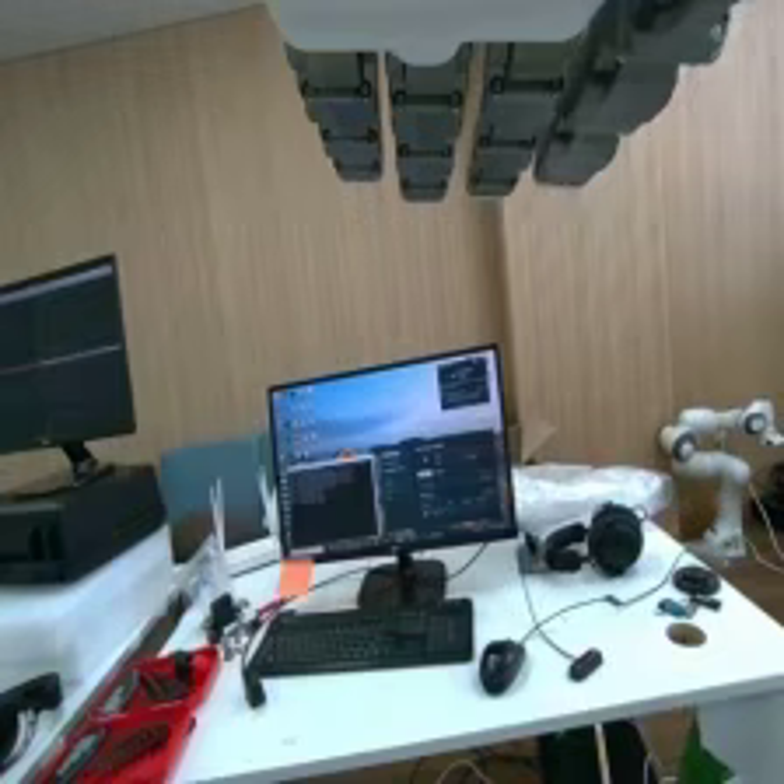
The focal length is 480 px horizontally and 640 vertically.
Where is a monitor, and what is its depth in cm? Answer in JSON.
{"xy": [404, 460], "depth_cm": 108.1}
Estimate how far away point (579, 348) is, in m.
2.512
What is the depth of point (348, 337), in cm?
280.1
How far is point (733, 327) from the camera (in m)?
2.661
